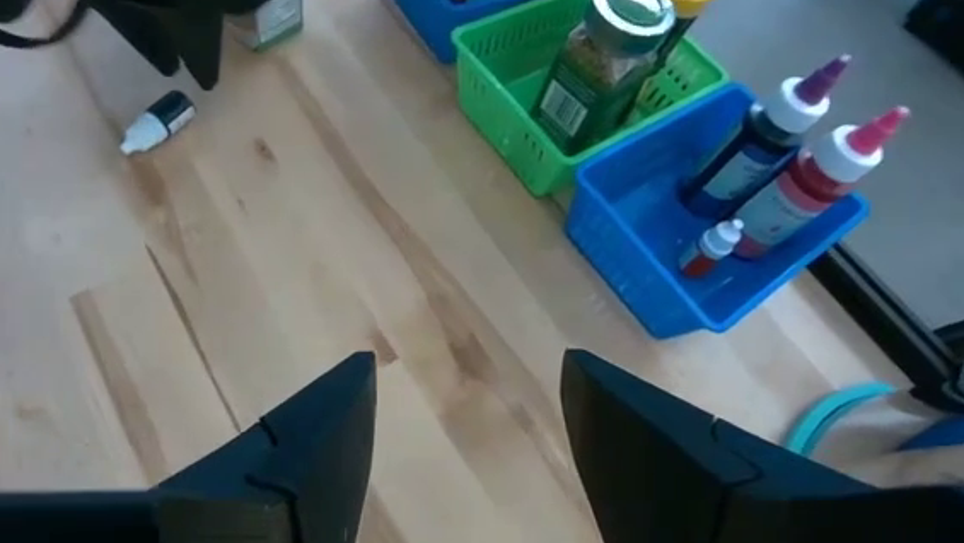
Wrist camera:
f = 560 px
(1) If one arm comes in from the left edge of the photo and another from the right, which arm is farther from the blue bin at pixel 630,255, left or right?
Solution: Left
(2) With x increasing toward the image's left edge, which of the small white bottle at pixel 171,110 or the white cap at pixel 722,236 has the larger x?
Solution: The small white bottle
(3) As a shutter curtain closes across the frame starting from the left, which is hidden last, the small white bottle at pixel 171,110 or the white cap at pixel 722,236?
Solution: The white cap
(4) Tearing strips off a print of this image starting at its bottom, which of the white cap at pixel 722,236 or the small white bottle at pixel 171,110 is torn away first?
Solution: The white cap
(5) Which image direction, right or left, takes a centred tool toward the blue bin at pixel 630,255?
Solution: Right
